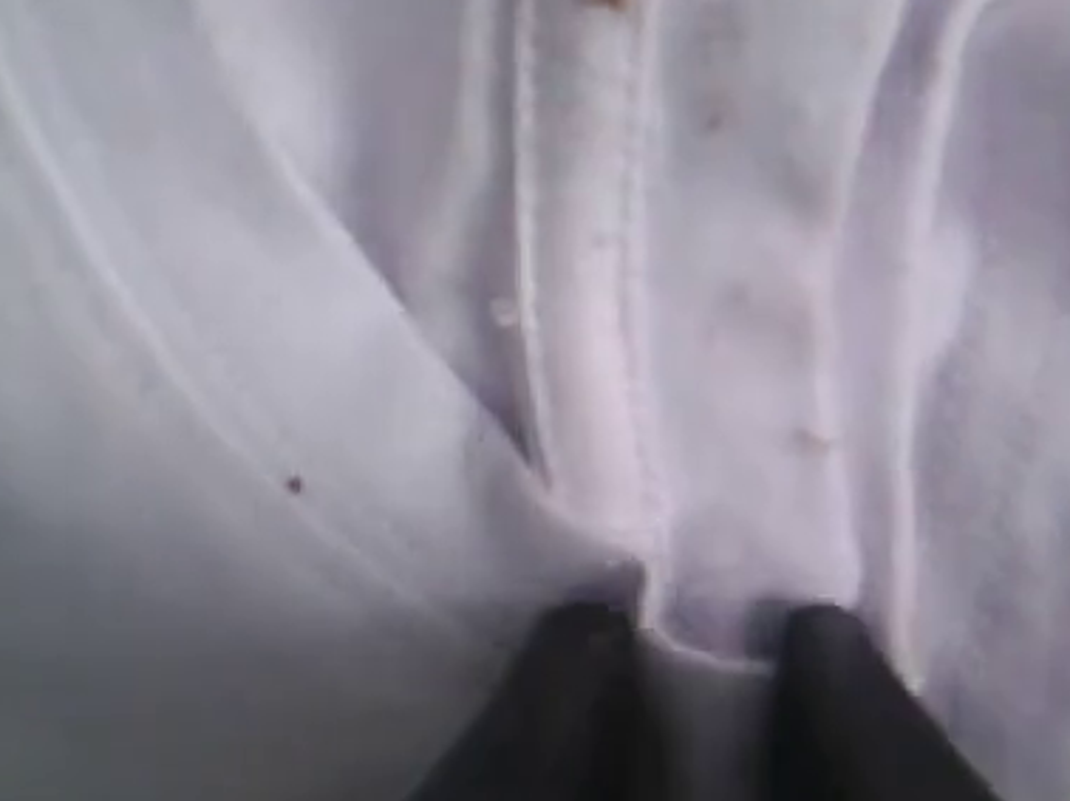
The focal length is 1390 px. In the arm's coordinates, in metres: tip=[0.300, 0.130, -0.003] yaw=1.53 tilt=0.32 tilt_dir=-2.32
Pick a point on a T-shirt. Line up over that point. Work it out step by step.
T-shirt: pixel (700, 635)
Spot straight below the gripper: (688, 694)
Error right in the picture ≈ 0.004 m
Error up in the picture ≈ 0.010 m
Picture right, in the arm's axes = (cos(yaw), sin(yaw)) = (cos(1.53), sin(1.53)) = (0.041, 0.999)
Picture up, in the arm's axes = (-sin(yaw), cos(yaw)) = (-0.999, 0.041)
Move = error right · picture right + error up · picture up = 0.004 · (0.041, 0.999) + 0.010 · (-0.999, 0.041) = (-0.010, 0.004) m
Goal = tip + move = (0.300, 0.130) + (-0.010, 0.004) = (0.290, 0.134) m
Length of the move = √((-0.010)² + 0.004²) = 0.011 m
Lined up before the move (within 0.02 m)? 0.011 < 0.02, so yes
